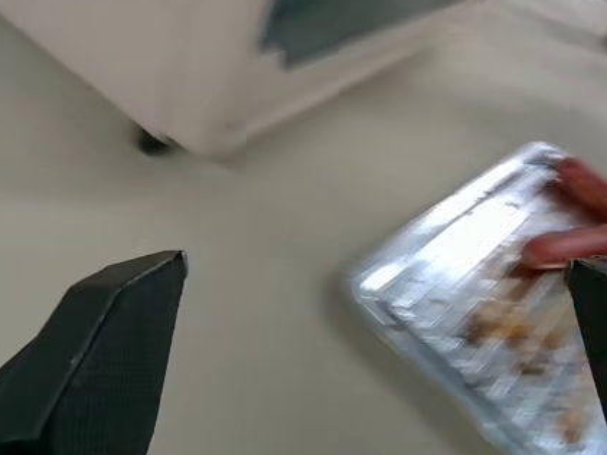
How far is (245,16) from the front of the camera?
17.8 cm

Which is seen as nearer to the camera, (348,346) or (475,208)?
(348,346)

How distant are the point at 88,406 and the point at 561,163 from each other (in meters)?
0.347

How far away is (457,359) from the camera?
0.233 meters

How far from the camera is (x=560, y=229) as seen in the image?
31.5 centimetres

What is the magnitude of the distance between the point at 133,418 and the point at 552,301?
0.247 metres

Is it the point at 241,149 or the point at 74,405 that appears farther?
the point at 241,149

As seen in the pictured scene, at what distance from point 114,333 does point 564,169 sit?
0.331m

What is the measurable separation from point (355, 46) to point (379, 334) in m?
0.159

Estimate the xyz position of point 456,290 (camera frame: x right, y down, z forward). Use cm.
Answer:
(7.1, 2.9, 25.9)

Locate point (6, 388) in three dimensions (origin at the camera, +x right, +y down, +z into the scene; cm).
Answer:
(-3.2, 1.7, 6.2)

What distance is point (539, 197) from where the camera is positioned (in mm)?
331

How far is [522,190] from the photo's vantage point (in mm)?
331

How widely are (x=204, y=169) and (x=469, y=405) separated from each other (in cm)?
15.2

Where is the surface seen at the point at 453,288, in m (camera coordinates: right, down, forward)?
(0.070, 0.029, 0.259)

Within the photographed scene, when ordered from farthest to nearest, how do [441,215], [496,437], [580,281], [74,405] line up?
[441,215], [496,437], [580,281], [74,405]

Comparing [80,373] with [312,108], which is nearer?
[80,373]

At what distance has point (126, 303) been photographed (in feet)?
0.248

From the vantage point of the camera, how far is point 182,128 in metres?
0.222

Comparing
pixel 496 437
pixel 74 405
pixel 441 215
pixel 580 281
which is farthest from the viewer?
pixel 441 215

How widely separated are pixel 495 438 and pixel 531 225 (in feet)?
0.460

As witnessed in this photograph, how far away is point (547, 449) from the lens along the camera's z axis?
0.214 m

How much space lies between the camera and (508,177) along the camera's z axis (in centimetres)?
33.7
